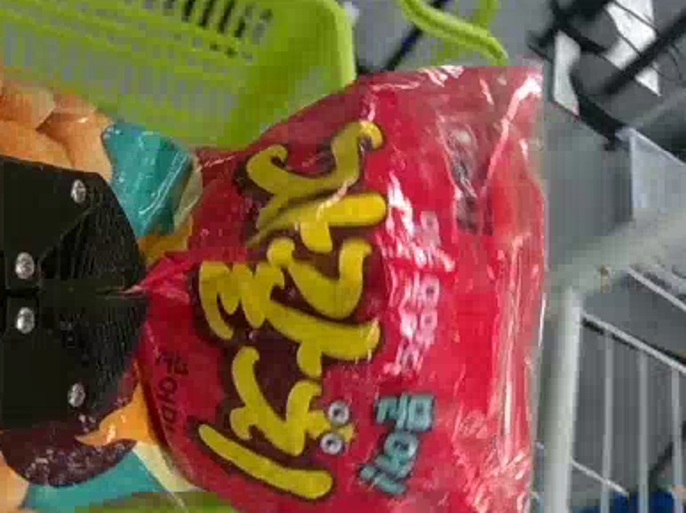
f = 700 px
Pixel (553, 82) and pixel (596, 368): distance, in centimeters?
105.4 centimeters.
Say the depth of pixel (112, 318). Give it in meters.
0.150 meters.
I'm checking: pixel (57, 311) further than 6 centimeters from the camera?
Yes.
